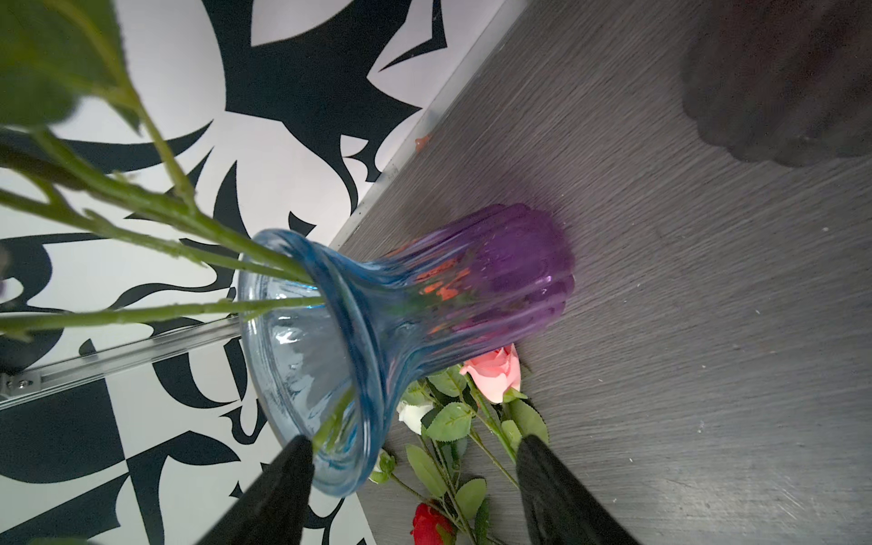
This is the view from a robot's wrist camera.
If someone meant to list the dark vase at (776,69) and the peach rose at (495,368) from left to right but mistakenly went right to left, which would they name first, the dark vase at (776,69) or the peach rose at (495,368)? the dark vase
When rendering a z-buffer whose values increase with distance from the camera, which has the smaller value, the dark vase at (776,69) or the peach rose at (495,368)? the dark vase
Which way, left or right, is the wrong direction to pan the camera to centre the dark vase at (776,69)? left
